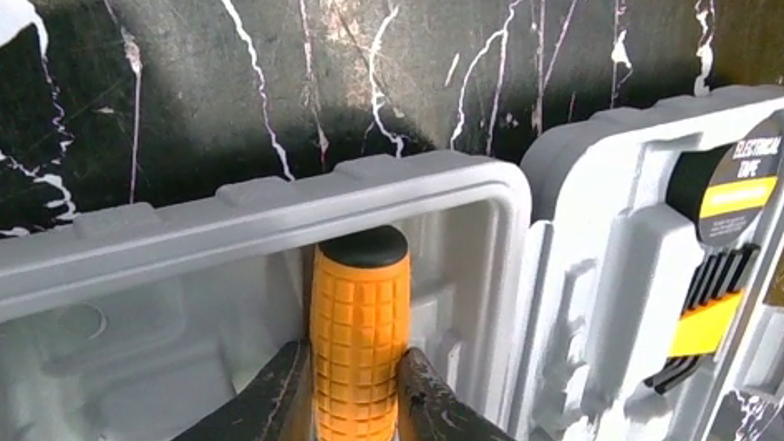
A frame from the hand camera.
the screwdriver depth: 13.1cm
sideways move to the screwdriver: right: 0.2cm
